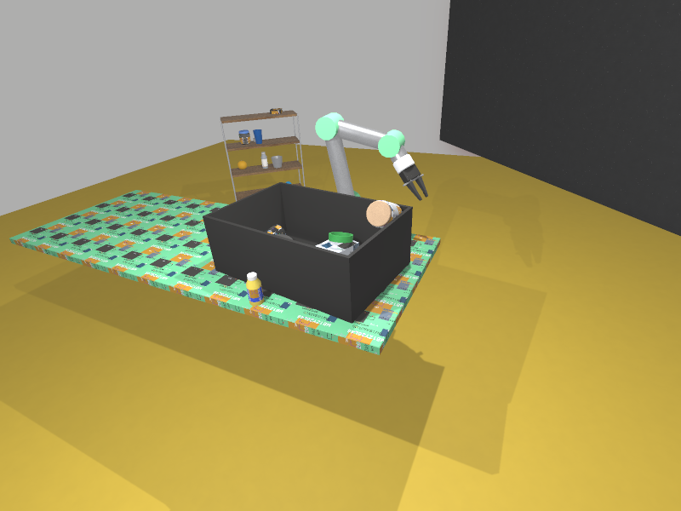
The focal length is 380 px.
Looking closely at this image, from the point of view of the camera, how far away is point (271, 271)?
1.215 m

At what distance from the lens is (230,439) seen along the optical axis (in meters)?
1.613

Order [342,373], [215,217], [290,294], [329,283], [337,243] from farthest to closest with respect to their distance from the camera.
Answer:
[342,373] → [337,243] → [215,217] → [290,294] → [329,283]

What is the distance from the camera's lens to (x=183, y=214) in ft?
6.269

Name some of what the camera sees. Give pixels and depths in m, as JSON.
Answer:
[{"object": "bottle", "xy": [254, 289], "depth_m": 1.173}, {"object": "jar", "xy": [382, 213], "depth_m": 1.182}]

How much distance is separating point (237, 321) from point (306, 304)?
1258 mm

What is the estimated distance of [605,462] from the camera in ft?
4.751

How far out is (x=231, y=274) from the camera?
4.450 feet

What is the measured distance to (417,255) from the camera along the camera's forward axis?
4.685 feet

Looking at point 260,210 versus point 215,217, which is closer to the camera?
point 215,217

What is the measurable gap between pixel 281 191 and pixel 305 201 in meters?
0.127

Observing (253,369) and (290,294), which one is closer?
(290,294)

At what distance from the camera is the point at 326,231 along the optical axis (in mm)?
1541

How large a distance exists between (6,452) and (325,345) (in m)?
1.464

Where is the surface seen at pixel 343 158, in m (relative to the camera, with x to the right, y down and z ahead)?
(0.012, -0.380, 1.485)

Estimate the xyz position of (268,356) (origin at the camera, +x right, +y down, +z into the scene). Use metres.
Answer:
(-0.387, 0.543, 2.031)

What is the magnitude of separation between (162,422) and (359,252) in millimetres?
1323

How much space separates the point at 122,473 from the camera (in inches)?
59.13
